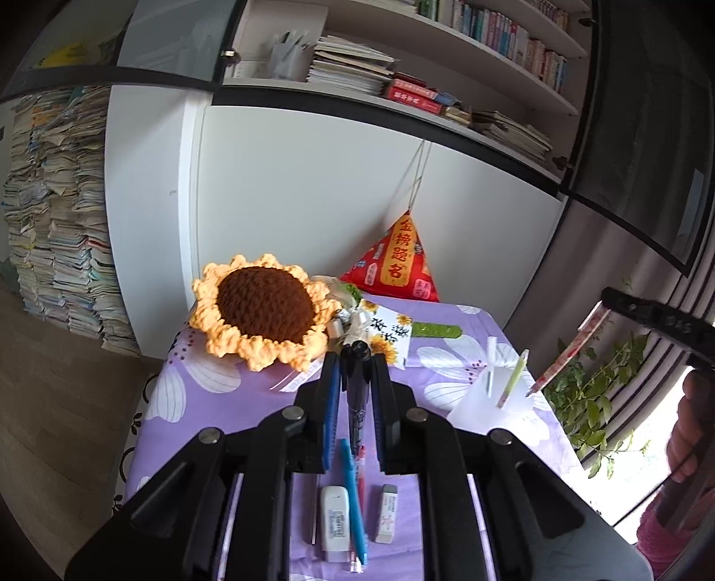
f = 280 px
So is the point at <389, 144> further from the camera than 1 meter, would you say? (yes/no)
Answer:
no
